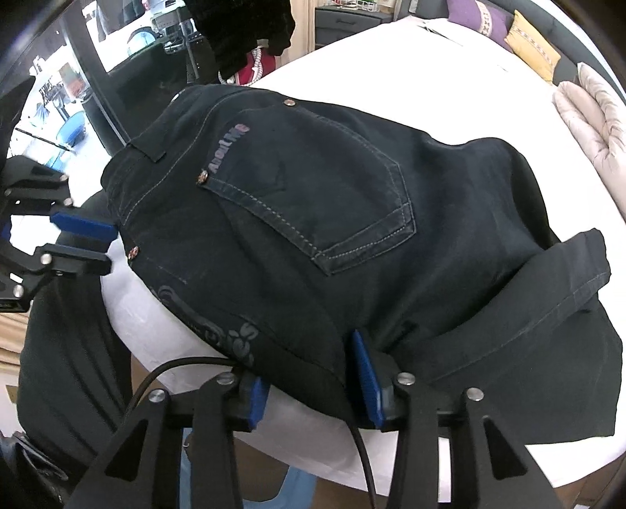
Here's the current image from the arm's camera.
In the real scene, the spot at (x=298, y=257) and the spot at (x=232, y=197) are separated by 0.05 m, point to point.
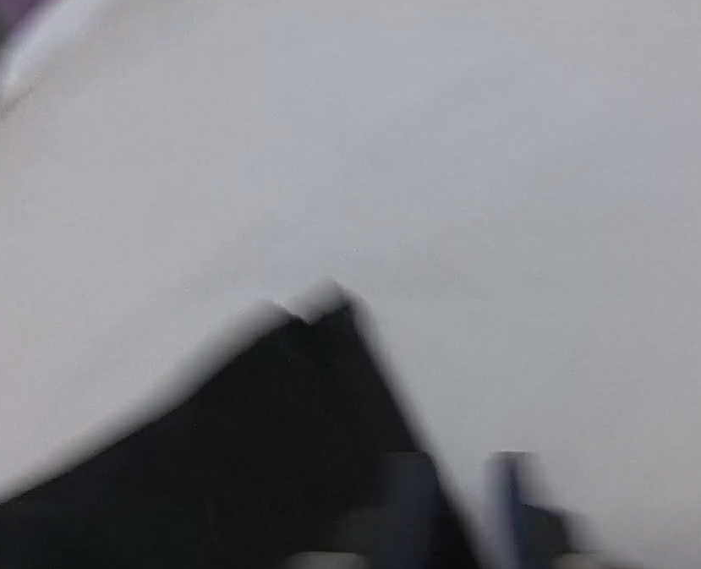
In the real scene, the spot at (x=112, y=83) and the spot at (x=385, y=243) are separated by 0.62 m, point to point.
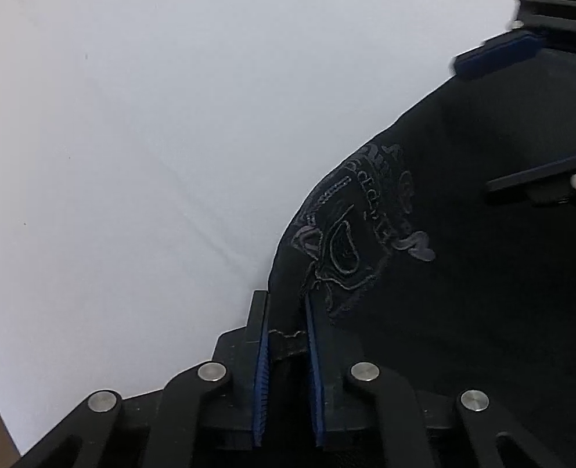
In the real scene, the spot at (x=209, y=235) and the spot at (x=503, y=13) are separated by 0.51 m, point to point.
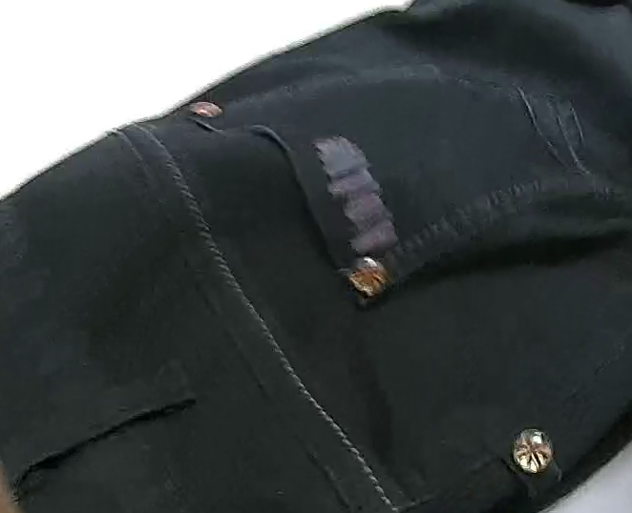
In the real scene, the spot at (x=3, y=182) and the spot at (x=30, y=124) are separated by 0.05 m, point to point.
